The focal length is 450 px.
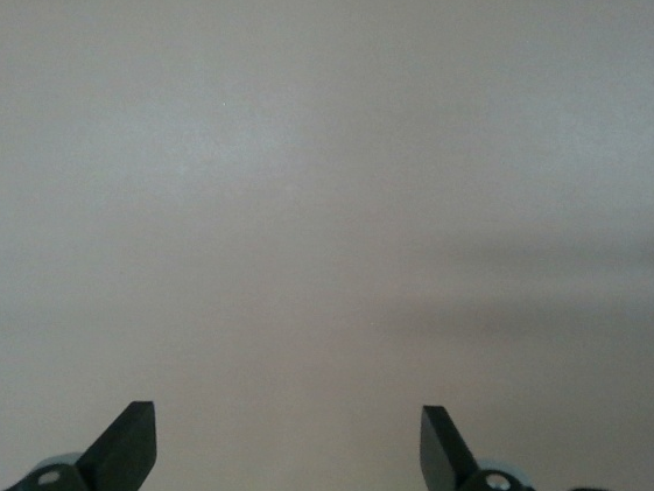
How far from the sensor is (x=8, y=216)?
0.624 metres

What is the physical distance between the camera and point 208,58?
0.583 meters

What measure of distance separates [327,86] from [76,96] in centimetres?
33.5

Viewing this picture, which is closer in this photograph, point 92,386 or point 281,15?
point 281,15

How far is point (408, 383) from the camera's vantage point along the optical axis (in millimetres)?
624

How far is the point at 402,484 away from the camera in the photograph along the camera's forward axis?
0.644m

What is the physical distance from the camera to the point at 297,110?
58.5 cm

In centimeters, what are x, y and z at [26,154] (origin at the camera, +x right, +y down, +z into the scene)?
(-41.4, -12.5, 61.1)

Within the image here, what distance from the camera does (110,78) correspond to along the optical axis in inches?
23.31

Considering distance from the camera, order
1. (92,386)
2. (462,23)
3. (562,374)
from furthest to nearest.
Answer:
(92,386) > (562,374) > (462,23)

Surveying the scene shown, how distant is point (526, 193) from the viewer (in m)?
0.584

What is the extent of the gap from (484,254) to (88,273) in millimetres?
546

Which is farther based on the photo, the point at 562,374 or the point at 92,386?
the point at 92,386

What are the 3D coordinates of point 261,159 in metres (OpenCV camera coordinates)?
(-0.086, -0.113, 0.596)

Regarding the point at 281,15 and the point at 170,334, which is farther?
the point at 170,334

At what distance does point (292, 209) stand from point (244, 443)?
35.0 cm

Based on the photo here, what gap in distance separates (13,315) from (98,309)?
0.433 ft

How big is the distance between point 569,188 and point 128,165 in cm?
57.8

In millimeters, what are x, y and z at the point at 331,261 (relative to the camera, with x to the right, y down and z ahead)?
(6, 22, 608)

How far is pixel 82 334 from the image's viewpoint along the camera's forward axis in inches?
25.22

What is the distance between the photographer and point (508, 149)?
1.897 feet

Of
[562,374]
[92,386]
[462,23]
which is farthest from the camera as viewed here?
[92,386]

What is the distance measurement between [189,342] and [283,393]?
15.3cm
